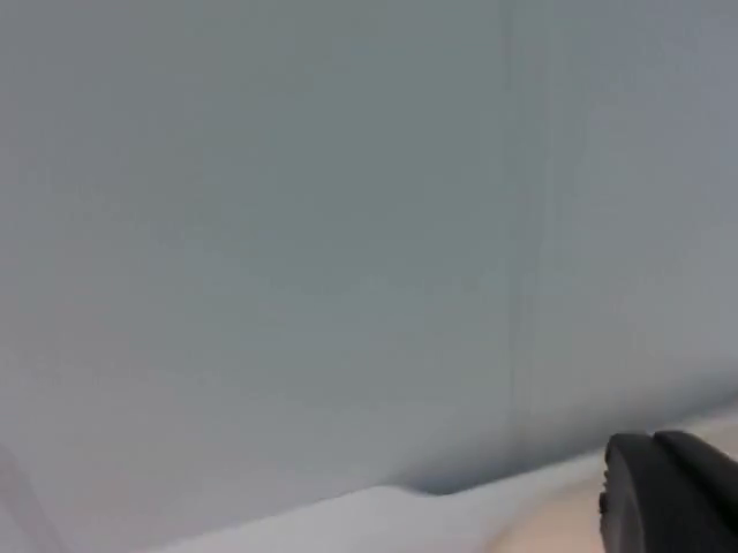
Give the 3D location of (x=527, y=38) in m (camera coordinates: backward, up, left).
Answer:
(-0.400, 0.141, -0.086)

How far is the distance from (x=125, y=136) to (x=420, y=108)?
16.2 centimetres

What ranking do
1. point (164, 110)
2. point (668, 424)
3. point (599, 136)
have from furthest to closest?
point (668, 424) → point (599, 136) → point (164, 110)

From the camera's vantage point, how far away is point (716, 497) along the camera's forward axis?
94 mm

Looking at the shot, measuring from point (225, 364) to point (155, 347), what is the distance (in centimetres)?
5.0

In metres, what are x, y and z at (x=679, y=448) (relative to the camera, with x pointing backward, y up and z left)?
(-0.111, -0.025, -0.047)

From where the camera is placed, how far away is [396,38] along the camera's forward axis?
0.376 m

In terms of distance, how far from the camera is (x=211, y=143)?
380mm

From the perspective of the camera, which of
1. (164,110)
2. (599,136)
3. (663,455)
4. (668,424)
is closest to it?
(663,455)

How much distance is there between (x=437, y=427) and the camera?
599 mm

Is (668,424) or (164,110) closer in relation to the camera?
(164,110)

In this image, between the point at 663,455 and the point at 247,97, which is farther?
the point at 247,97

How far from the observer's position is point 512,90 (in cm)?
41.9

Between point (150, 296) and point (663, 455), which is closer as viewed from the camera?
point (663, 455)

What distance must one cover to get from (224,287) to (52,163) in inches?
4.92

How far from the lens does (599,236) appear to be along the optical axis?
0.514 m

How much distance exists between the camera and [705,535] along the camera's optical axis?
0.084 metres

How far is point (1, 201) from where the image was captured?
36.4 cm

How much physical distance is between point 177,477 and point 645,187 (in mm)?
405

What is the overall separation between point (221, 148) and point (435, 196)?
13.9cm

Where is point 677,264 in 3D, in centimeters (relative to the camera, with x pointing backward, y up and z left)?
(-55.6, 1.9, -23.7)

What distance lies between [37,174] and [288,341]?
0.194 m

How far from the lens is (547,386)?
606mm
